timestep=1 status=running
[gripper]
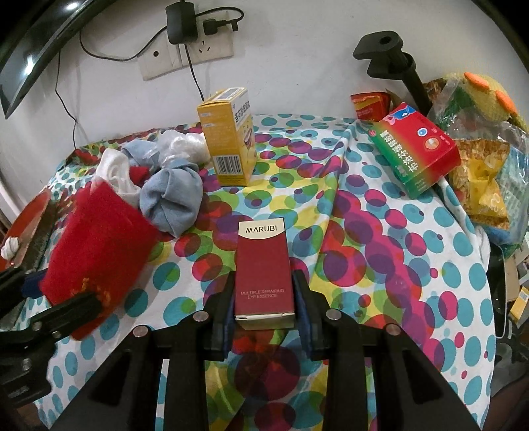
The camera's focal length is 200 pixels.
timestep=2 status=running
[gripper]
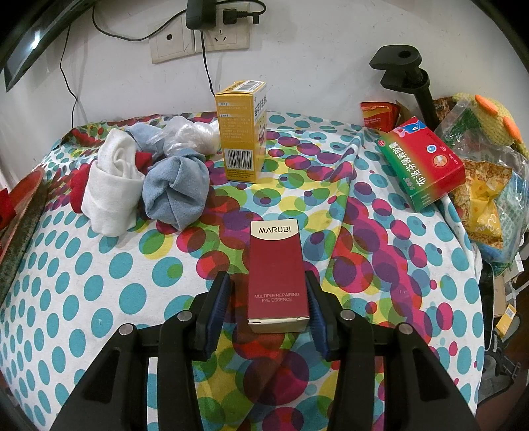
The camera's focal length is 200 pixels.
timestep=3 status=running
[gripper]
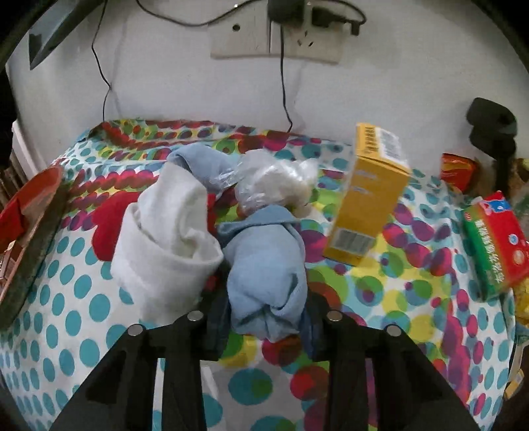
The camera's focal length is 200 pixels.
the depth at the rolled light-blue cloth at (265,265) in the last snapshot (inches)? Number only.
3.4
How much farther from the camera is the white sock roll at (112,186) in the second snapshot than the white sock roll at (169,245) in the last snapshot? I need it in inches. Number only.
1.5
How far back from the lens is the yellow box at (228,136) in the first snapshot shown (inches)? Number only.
6.1
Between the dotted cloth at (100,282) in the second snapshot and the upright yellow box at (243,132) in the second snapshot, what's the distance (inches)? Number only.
6.7
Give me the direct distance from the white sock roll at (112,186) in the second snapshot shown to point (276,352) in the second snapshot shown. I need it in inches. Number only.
6.2
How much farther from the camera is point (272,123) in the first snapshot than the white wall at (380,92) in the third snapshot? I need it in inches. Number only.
4.0
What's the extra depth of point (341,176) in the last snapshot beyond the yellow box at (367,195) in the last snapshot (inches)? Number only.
4.6
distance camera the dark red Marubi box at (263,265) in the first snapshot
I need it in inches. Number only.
4.1
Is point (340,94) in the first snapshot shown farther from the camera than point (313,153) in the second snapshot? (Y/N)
Y.
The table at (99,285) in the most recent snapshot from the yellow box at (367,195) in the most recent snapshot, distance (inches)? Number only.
8.1
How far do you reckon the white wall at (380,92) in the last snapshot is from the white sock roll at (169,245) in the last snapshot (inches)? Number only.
10.9
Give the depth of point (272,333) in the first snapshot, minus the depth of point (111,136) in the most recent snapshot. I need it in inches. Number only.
-7.4
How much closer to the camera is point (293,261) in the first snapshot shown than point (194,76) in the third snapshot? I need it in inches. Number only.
4.1
